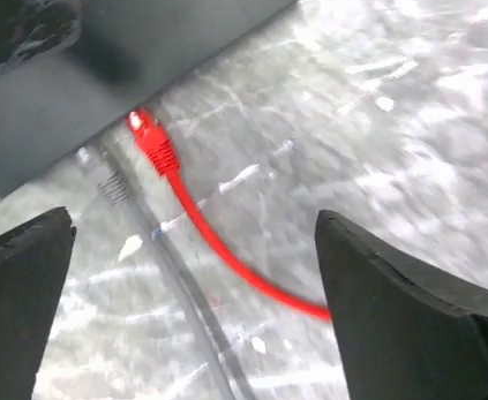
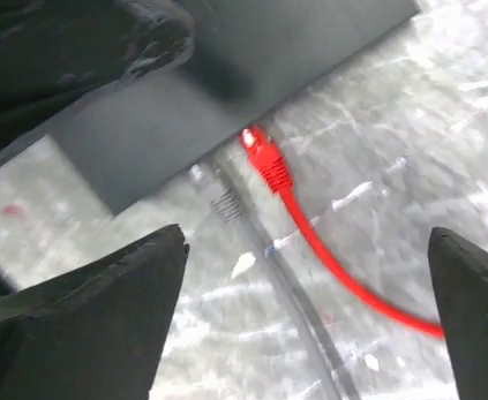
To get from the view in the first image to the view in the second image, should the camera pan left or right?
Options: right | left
left
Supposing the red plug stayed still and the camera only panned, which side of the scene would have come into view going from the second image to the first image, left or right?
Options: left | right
right
